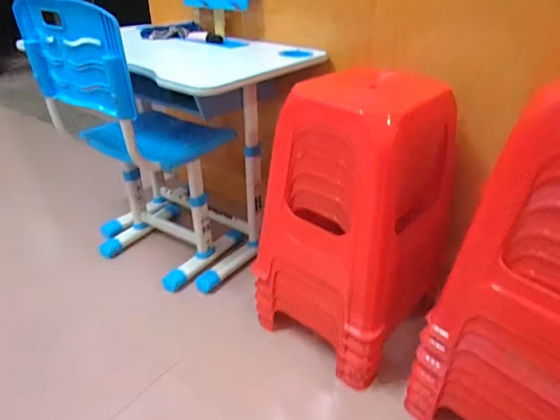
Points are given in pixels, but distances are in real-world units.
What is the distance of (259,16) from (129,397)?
1.06 meters

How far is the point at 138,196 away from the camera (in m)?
1.39

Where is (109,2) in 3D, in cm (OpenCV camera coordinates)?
(-59.2, -72.1, 146.6)

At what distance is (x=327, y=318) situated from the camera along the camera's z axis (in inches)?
36.52

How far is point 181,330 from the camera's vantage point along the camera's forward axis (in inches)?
44.16

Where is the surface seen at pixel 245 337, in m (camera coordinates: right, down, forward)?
(-0.090, 0.339, 1.103)

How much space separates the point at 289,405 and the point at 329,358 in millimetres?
150

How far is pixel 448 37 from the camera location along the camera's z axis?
0.92 m

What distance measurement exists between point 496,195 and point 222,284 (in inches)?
32.88

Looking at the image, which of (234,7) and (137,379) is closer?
(137,379)

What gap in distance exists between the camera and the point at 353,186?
2.551ft

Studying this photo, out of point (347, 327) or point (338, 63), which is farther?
point (338, 63)

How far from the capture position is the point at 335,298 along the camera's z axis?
0.88 m

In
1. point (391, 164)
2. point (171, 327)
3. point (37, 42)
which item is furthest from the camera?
point (171, 327)

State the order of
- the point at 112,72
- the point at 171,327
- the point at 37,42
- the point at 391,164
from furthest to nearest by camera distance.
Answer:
1. the point at 171,327
2. the point at 37,42
3. the point at 112,72
4. the point at 391,164

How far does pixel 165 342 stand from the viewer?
1.09 m

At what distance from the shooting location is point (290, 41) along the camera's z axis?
1181 millimetres

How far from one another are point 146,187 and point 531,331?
4.347 ft

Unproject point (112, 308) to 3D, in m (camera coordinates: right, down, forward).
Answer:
(-0.496, 0.293, 1.255)

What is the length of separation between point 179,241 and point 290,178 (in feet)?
2.26

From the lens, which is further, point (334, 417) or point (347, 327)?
point (334, 417)

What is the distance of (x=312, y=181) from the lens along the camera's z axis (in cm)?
85.9

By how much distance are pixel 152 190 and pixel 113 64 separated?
750mm
